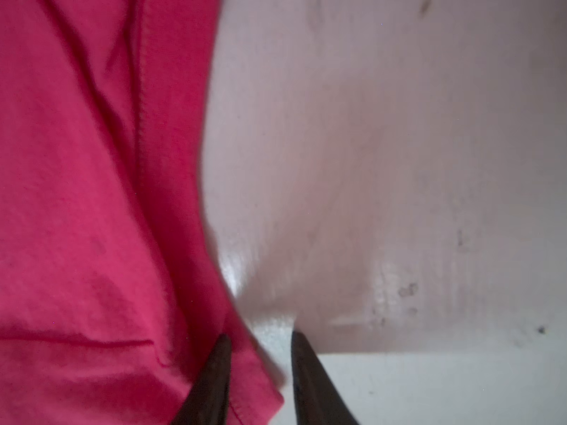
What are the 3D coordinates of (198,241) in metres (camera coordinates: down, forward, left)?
(0.010, 0.083, 0.031)

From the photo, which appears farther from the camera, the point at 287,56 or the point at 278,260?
the point at 278,260

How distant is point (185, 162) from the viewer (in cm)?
7.4

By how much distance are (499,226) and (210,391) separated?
0.302 feet

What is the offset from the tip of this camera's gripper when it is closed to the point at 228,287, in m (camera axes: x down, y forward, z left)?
(-0.022, -0.003, 0.012)

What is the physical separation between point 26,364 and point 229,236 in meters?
0.098

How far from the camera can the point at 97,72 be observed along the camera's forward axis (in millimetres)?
61

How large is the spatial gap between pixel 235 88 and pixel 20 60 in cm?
6.1

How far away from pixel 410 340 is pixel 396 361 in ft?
0.035

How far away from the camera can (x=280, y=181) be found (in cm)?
7.6

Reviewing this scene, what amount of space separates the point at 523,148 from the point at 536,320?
51 millimetres

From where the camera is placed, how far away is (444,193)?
0.073 m

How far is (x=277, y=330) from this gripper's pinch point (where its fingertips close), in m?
0.009

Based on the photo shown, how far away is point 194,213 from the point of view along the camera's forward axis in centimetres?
8.0

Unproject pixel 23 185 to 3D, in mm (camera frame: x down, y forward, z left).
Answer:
(-8, 69, 84)

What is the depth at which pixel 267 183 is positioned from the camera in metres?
0.077

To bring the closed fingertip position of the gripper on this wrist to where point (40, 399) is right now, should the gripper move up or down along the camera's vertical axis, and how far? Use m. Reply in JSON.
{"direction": "down", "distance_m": 0.024}

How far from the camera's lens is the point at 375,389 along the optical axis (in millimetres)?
98

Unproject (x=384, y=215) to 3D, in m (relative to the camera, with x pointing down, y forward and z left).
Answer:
(0.001, 0.076, -0.030)

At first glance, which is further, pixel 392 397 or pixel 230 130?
pixel 392 397

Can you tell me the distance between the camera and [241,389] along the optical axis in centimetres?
10.0

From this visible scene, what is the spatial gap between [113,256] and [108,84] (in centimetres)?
5.2

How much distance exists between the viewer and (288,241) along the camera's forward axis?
0.082 metres

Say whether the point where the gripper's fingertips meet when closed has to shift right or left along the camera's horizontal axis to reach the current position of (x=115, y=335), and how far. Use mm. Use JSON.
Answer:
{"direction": "left", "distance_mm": 56}
